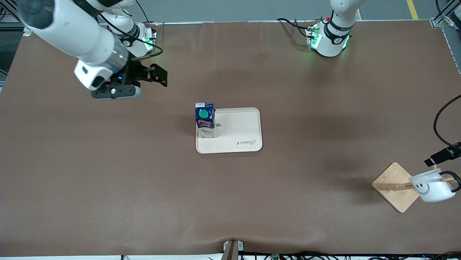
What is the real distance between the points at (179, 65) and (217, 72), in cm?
21.2
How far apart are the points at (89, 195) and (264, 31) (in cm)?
119.1
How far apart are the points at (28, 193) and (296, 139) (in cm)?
121.6
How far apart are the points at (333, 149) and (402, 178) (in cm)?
30.3
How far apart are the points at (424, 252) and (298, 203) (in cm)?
50.1
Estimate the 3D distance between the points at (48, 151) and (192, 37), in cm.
91.9
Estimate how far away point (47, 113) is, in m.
1.183
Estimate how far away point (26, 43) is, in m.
1.330
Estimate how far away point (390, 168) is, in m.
1.053
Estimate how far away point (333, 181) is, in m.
1.039
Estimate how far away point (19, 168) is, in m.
1.085
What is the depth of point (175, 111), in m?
1.166
